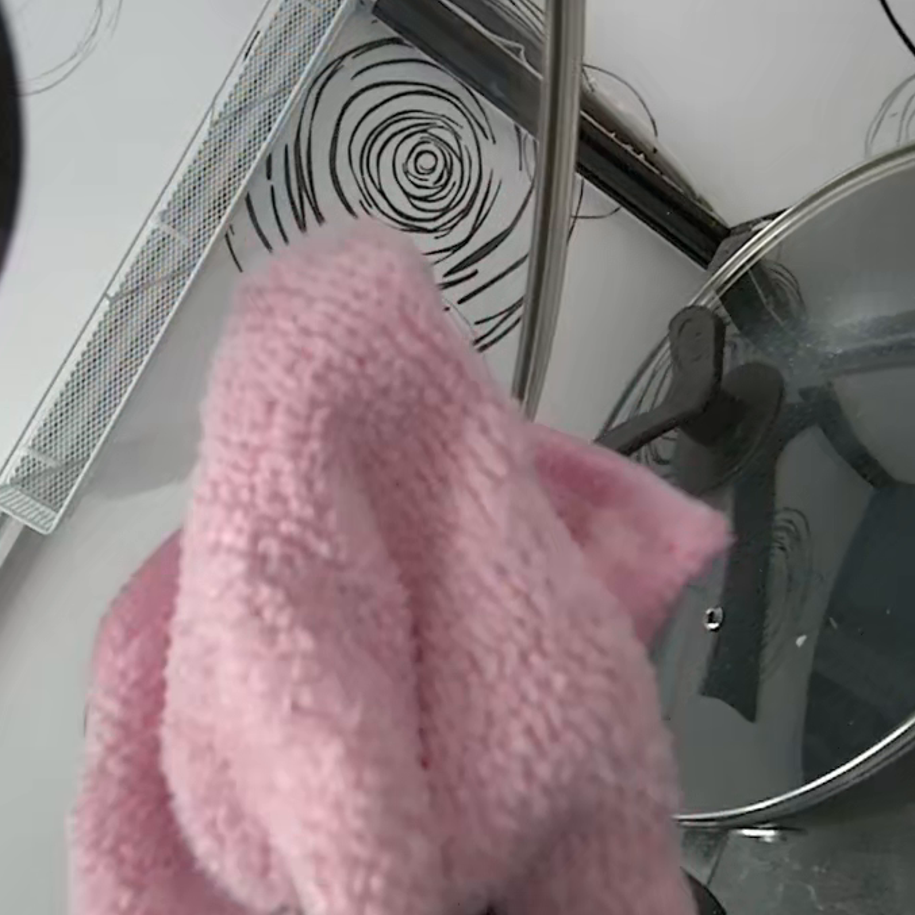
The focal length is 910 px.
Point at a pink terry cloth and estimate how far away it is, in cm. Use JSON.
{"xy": [380, 752], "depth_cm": 7.9}
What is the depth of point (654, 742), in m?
0.085
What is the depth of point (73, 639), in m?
0.711
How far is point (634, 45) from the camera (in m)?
0.689
